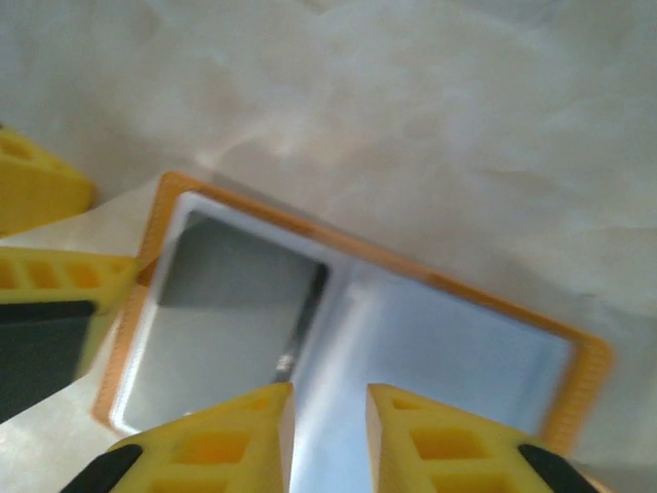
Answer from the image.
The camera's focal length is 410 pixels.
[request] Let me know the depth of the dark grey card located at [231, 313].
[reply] Approx. 143 mm
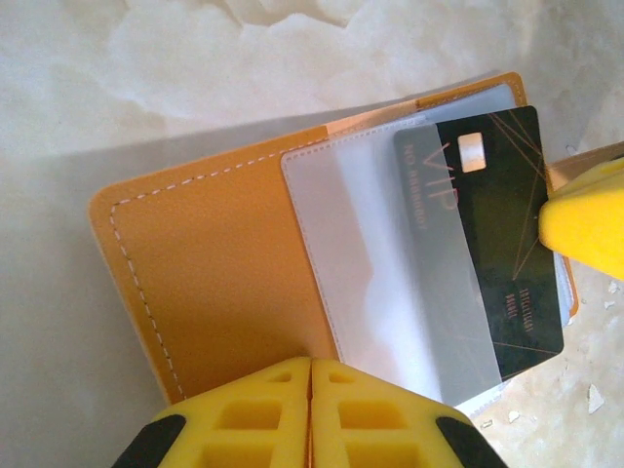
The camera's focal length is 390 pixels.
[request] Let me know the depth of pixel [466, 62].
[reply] Approx. 144 mm
